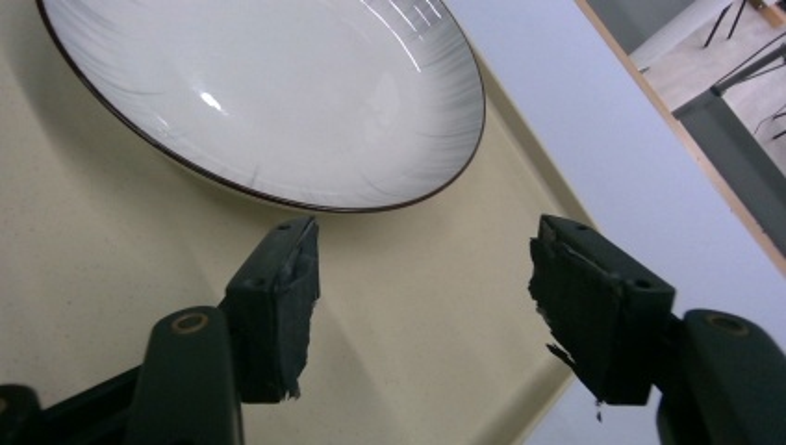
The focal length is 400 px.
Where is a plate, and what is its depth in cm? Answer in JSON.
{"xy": [310, 97], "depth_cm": 18.9}
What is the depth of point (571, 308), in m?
0.084
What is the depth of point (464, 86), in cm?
21.1
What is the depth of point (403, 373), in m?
0.157
